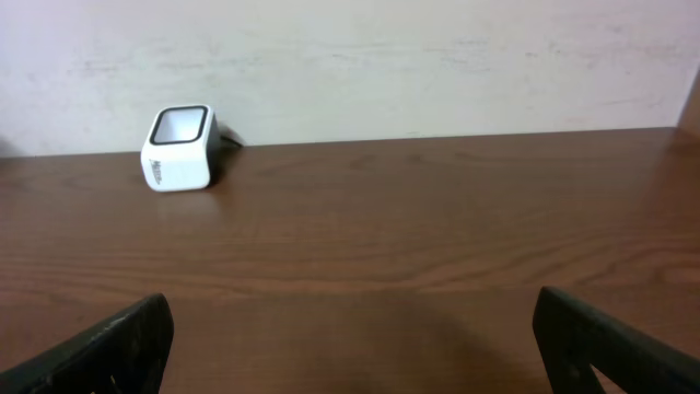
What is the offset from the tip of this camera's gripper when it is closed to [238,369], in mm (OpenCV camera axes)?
(-80, 94, 167)

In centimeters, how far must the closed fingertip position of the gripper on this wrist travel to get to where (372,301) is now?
22.4

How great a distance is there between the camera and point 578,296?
0.991 ft

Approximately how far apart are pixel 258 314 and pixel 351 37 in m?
0.421

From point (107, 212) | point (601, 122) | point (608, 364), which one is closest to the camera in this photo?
point (608, 364)

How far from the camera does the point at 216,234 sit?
40.8 cm

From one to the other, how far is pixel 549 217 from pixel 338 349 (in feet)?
0.937

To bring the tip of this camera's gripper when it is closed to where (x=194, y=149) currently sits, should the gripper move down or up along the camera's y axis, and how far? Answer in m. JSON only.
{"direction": "up", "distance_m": 0.097}

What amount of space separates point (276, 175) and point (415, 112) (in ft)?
0.838

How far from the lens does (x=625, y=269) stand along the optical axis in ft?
1.064

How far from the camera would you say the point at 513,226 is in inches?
15.38

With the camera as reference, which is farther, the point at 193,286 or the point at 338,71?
the point at 338,71

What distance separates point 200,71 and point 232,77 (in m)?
0.050

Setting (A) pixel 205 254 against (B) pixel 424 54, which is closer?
(A) pixel 205 254

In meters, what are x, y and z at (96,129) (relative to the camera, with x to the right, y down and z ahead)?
(-0.433, -0.114, 0.610)

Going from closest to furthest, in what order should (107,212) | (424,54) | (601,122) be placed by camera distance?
(107,212) < (424,54) < (601,122)

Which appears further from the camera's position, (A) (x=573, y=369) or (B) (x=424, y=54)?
(B) (x=424, y=54)

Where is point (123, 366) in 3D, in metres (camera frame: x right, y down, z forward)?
(-0.046, 0.035, 0.072)

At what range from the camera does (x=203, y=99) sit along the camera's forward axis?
22.97 inches

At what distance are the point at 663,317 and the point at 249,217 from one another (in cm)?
40.6

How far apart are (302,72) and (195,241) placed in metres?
0.313

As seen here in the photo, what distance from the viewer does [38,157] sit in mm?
639

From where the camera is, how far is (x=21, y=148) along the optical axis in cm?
62.8

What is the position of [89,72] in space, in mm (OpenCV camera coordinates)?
(-412, -196, 561)

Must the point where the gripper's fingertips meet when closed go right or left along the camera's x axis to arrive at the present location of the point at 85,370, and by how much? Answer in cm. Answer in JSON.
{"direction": "left", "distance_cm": 4.7}

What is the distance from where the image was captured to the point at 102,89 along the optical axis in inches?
22.62

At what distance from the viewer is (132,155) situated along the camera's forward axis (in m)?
0.621
